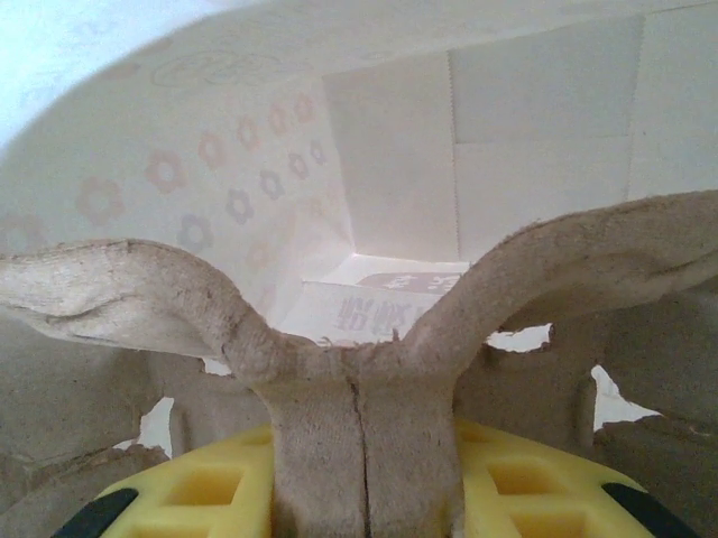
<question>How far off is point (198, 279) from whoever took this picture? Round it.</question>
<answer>6 centimeters.</answer>
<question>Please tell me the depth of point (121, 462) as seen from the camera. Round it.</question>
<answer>11 centimeters.</answer>
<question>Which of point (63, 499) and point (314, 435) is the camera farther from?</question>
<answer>Point (63, 499).</answer>
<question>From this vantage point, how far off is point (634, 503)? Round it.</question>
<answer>6 centimeters.</answer>
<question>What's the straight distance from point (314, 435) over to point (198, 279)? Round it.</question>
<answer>3 centimeters.</answer>
